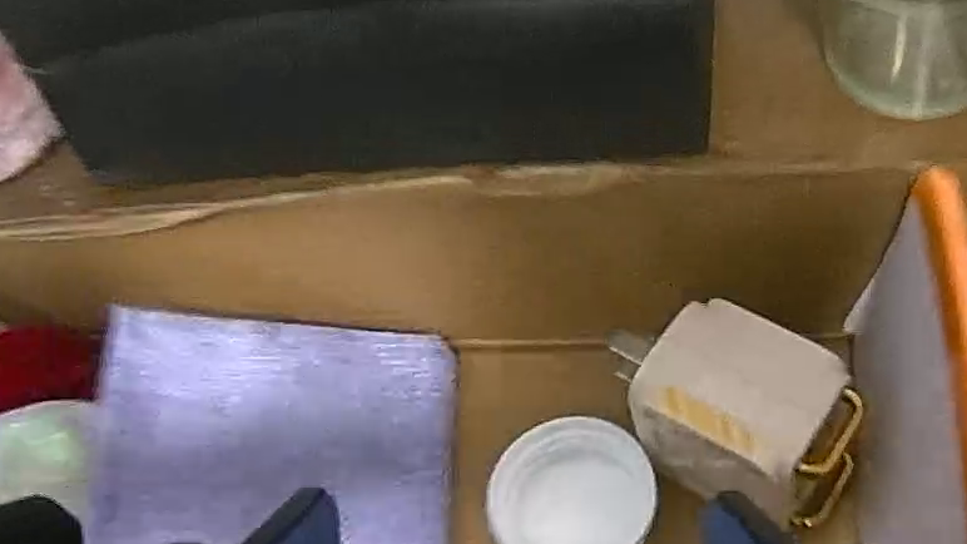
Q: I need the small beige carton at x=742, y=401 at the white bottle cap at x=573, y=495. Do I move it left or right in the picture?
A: Left.
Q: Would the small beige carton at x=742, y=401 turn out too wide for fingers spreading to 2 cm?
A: Yes.
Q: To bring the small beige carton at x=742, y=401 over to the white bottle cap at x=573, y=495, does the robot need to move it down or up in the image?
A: Down.
